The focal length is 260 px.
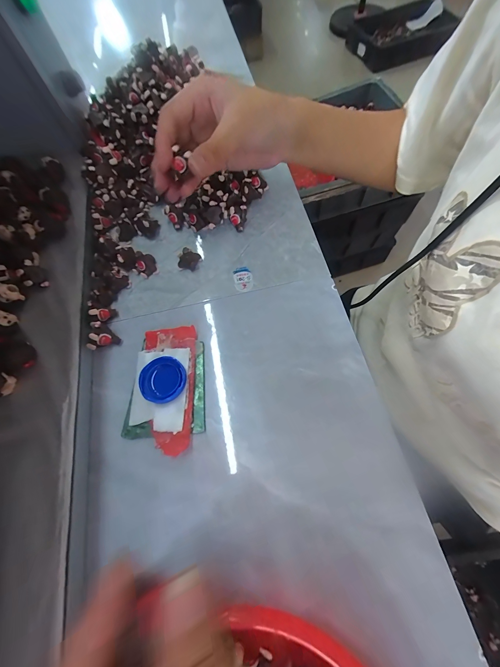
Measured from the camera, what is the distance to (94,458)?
210mm

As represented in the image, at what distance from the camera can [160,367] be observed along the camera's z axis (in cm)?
22.3

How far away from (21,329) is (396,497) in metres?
0.337

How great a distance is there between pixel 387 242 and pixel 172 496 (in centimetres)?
116.9

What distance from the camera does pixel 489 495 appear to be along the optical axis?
0.895 feet

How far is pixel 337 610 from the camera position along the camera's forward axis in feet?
0.529

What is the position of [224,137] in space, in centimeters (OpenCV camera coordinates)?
(-2.0, -15.2, 20.4)

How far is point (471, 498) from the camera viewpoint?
0.952 ft

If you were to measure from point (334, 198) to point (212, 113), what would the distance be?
0.687 m

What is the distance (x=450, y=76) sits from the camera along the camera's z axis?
21.4 cm

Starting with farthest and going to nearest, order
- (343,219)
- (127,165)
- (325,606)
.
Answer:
(343,219), (127,165), (325,606)

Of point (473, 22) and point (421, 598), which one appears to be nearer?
point (421, 598)

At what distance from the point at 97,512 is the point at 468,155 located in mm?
401

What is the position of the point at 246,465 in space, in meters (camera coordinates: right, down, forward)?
(-0.002, 0.099, 0.198)

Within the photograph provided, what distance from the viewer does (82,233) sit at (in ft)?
0.911

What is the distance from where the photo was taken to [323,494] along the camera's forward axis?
0.617 ft

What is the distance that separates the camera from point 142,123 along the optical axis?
28.7 centimetres

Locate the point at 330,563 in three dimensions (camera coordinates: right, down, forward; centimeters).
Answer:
(5.3, 15.0, 17.1)

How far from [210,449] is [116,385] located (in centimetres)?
10.3

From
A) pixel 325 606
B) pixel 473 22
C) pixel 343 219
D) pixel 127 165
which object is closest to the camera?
pixel 325 606

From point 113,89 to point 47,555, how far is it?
43.3 centimetres

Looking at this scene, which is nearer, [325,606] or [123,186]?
[325,606]
